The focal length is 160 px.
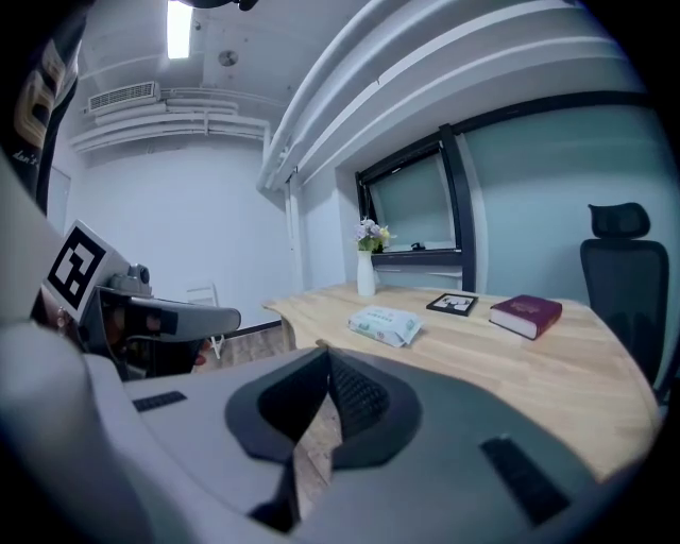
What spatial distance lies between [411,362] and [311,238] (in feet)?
5.822

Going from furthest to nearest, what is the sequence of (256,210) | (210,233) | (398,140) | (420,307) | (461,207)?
(256,210)
(210,233)
(398,140)
(461,207)
(420,307)

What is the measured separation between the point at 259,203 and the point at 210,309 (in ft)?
7.408

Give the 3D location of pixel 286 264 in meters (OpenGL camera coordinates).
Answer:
(-0.648, 0.103, -2.173)

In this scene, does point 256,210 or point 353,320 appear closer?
point 353,320

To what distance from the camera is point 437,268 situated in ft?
3.446

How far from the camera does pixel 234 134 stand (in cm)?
150.3

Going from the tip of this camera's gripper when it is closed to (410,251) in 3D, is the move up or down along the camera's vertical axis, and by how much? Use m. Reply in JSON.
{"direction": "up", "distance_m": 0.220}

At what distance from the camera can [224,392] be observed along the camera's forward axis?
47mm

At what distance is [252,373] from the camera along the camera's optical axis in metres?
0.066

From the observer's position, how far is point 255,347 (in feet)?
5.321

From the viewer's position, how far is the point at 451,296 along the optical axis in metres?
0.592

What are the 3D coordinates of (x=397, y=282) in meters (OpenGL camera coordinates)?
(0.582, -0.096, -1.378)

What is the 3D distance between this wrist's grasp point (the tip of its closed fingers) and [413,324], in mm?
343

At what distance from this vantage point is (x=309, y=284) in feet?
6.611

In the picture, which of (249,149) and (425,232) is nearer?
(425,232)

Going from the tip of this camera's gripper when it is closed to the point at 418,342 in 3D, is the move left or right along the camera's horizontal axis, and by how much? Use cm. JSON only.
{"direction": "right", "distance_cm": 21.6}

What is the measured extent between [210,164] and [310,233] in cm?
167.0

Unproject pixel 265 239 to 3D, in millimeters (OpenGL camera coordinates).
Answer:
(-903, 424, -2020)

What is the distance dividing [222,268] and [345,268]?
151.0 centimetres

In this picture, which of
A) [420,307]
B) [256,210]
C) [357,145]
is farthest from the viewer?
[256,210]

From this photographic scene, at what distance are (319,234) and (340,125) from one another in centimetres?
106.7

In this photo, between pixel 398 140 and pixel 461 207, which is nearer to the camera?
pixel 461 207

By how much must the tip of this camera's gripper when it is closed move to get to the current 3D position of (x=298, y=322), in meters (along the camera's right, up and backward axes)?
(-0.121, -0.135, -0.460)

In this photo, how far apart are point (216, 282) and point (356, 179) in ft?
6.558

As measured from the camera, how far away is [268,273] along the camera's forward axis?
205.6 centimetres

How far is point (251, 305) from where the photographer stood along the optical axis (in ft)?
6.400
